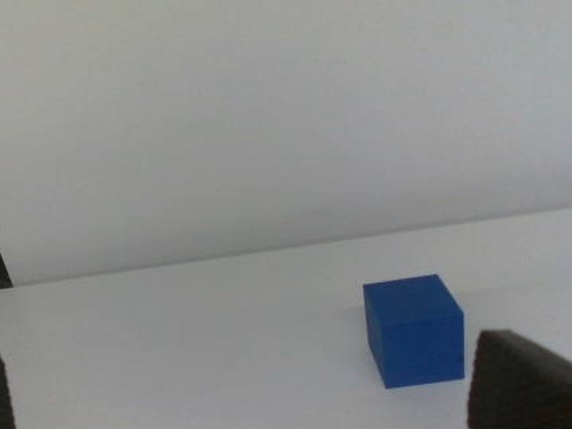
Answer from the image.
- Check whether the blue cube sits less than 20cm away from the jaw tips. Return a boolean.
- False
